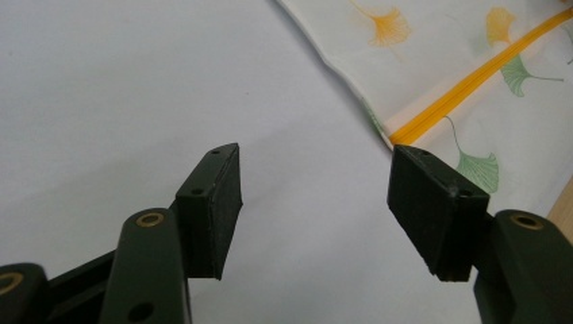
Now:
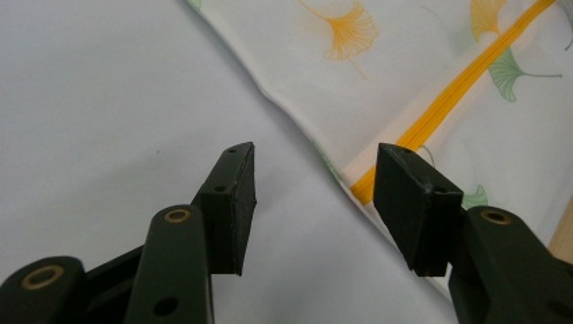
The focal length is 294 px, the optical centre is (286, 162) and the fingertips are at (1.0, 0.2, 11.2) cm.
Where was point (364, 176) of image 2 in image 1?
[401, 128]
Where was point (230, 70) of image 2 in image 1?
[298, 43]
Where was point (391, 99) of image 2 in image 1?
[421, 78]
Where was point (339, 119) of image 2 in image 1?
[382, 87]
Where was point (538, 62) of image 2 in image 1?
[543, 69]
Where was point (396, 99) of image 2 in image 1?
[425, 79]
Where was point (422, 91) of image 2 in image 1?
[446, 77]
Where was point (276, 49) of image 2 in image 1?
[333, 33]
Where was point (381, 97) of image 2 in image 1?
[414, 76]
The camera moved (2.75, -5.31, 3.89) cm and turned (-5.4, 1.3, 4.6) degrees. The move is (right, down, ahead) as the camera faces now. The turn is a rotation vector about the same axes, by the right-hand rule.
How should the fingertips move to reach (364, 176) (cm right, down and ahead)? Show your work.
Match in image 1: (401, 128)
Lens distortion: small
Without the rotation = (401, 128) rotated by (5.4, -1.3, -4.6) degrees = (391, 91)
Shift in y = 91 − 176 = -85 px
Pixels from centre = 91 − 162 = -71 px
Depth = (focal length × move down − pixels from centre × move ahead) ÷ shift = (294 × (-5.31) − (-71) × 3.89) ÷ (-85) = (-1561.14 − (-276.19)) ÷ (-85) = -1284.95 ÷ (-85) = 15.1 cm
Right of the camera = (x − centre x) × depth ÷ focal length = (364 − 286) × 15.1 ÷ 294 = 4.0 cm
Down from the camera = (y − centre y) × depth ÷ focal length = (176 − 162) × 15.1 ÷ 294 = 0.7 cm
From the fingertips = (right, down, depth) − fingertips = (4.0, 0.7, 15.1) − (1.0, 0.2, 11.2) = (3.0, 0.5, 3.9) cm
Would the fingertips close on that exact spot? no
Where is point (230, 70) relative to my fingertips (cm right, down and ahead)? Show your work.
Match in image 1: (298, 43)
Lens distortion: small
Without the rotation = (298, 43) rotated by (5.4, -1.3, -4.6) degrees = (281, 9)
Shift in y = 9 − 70 = -61 px
Pixels from centre = 9 − 162 = -153 px
Depth = (focal length × move down − pixels from centre × move ahead) ÷ shift = (294 × (-5.31) − (-153) × 3.89) ÷ (-61) = (-1561.14 − (-595.17)) ÷ (-61) = -965.97 ÷ (-61) = 15.8 cm
Right of the camera = (x − centre x) × depth ÷ focal length = (230 − 286) × 15.8 ÷ 294 = -3.0 cm
Down from the camera = (y − centre y) × depth ÷ focal length = (70 − 162) × 15.8 ÷ 294 = -4.9 cm
From the fingertips = (right, down, depth) − fingertips = (-3.0, -4.9, 15.8) − (1.0, 0.2, 11.2) = (-4.0, -5.1, 4.6) cm
Would the fingertips close on that exact spot? no
